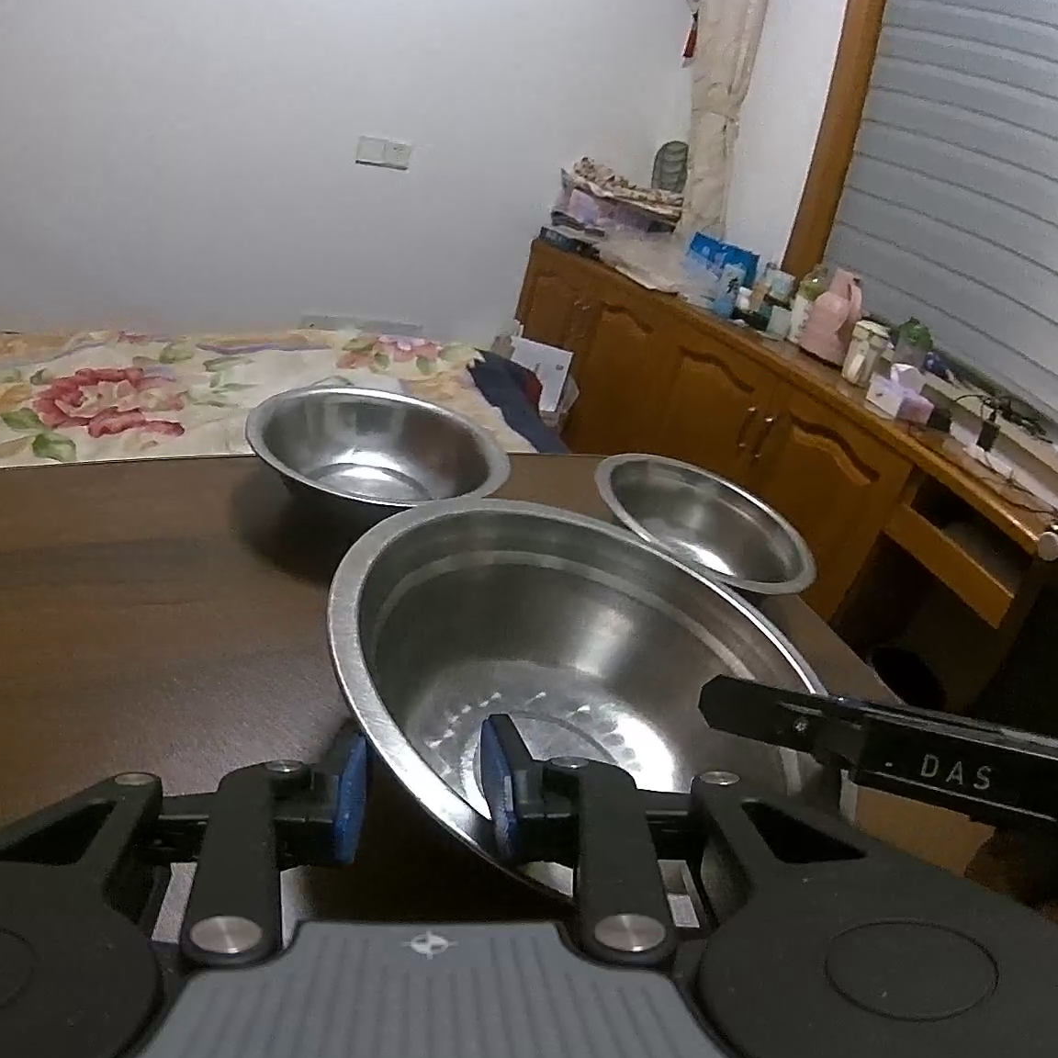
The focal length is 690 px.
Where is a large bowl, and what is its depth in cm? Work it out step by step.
Pixel: (367, 454)
Edges: (249, 441), (508, 471)
Span in the image = sqrt((508 - 249)^2 + (471 - 441)^2) = 261 px
True span ≈ 13.2 cm
Distance from the camera = focal length * true span / span in the image = 690 * 13.2 / 261 = 34.9 cm
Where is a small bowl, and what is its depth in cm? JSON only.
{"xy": [703, 521], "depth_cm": 39.3}
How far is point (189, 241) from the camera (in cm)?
175.0
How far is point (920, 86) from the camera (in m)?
1.13
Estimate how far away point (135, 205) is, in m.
1.62
